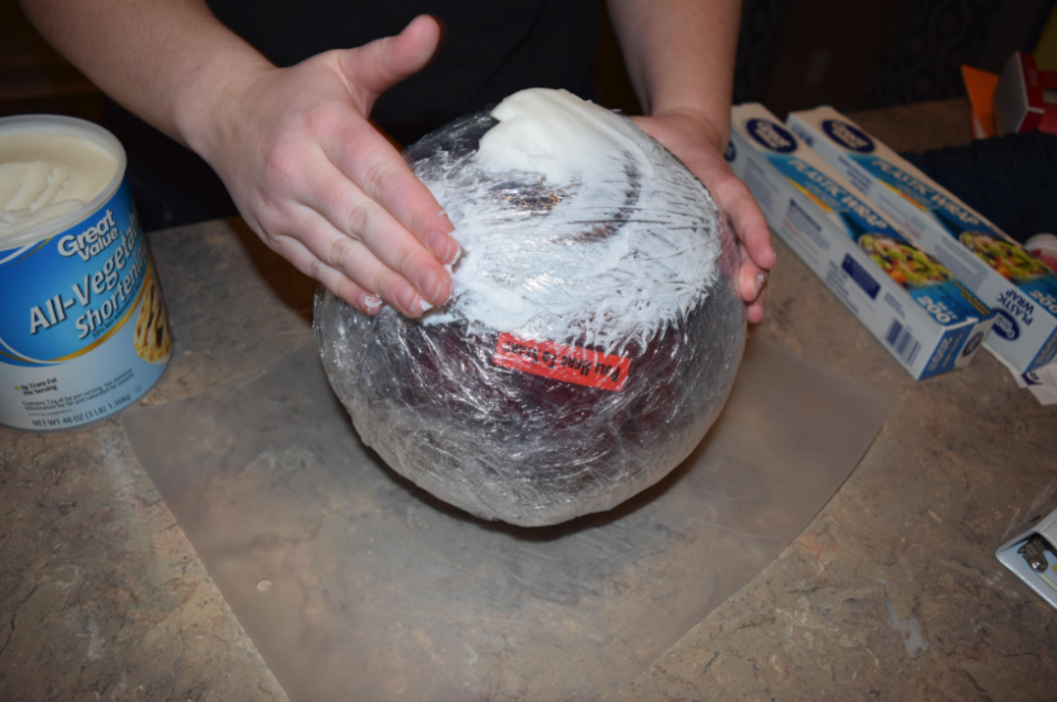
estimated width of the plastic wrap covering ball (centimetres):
23.2
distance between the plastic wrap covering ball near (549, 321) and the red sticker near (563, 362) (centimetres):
2.3
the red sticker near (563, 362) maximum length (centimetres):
7.2
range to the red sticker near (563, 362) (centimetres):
49.5
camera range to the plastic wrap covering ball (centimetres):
49.2
